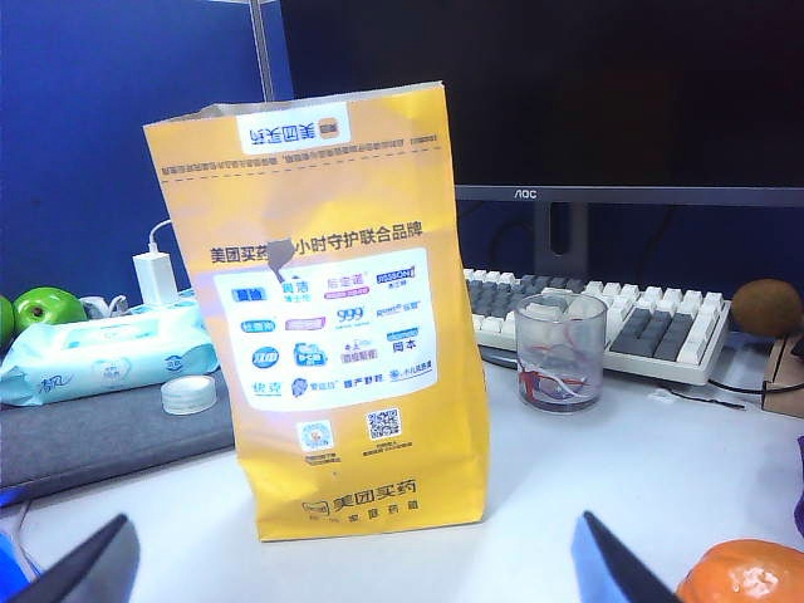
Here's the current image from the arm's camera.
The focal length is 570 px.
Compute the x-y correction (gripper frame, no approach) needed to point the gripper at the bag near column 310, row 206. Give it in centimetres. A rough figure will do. Left: 5 centimetres / down: 3 centimetres.
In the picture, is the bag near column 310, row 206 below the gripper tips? No.
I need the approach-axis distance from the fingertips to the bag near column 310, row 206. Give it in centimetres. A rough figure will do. 21 centimetres.
